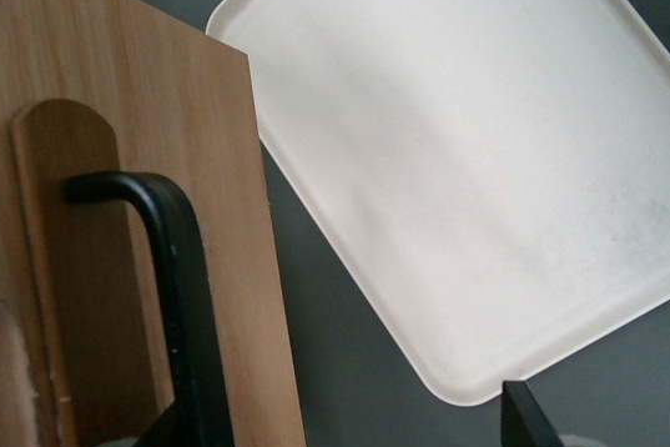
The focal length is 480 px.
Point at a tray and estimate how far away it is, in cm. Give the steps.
Location: (513, 169)
Endpoints: (320, 225), (635, 14)
Size in the image = √((635 − 320)² + (225 − 14)²) = 379 px
True size ≈ 27.0 cm
Distance from the camera = focal length × true size ÷ size in the image = 480 × 27.0 ÷ 379 = 34.2 cm
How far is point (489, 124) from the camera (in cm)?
34.9
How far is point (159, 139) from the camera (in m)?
0.170
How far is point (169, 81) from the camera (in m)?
0.179
